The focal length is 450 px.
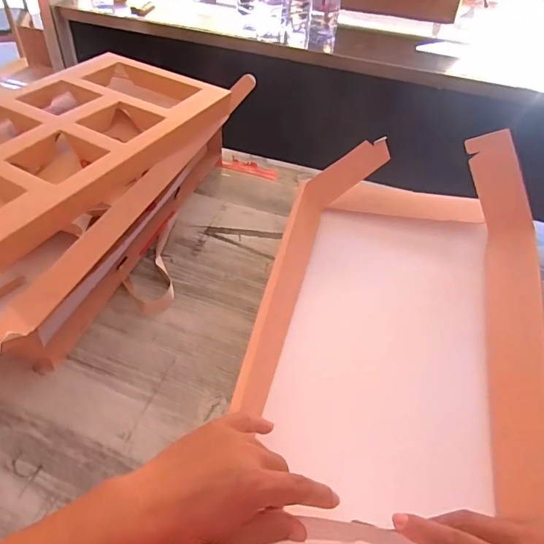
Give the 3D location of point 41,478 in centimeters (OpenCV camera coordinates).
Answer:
(-22.1, 19.6, 43.3)

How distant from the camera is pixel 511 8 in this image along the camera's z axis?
1426 mm

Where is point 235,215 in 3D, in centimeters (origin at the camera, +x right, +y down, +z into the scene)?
(-6.0, -9.2, 71.8)

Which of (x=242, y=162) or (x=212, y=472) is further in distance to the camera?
(x=242, y=162)

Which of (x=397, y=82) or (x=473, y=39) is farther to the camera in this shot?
(x=473, y=39)

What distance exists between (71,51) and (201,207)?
0.866m

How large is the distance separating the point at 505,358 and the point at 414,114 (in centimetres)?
78.5

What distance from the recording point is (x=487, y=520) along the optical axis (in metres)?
0.360

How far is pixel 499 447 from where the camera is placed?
0.465 metres

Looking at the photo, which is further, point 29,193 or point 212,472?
point 29,193

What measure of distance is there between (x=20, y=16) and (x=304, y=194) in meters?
2.260

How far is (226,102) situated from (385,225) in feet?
1.030

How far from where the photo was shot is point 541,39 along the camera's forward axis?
1.471m

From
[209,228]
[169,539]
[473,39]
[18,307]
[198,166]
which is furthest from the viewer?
[473,39]

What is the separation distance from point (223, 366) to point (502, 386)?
296 millimetres

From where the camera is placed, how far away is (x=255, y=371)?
0.469 m

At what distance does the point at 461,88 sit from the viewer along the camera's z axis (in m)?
1.027

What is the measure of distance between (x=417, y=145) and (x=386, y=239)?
554 mm

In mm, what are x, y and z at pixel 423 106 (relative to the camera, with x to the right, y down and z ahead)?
(364, -403, 1084)

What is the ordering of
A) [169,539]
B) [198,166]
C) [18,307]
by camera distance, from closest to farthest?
[169,539]
[18,307]
[198,166]

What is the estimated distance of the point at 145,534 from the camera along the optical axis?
1.035 feet

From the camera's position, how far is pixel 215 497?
0.336 metres

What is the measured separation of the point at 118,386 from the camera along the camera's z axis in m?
0.503
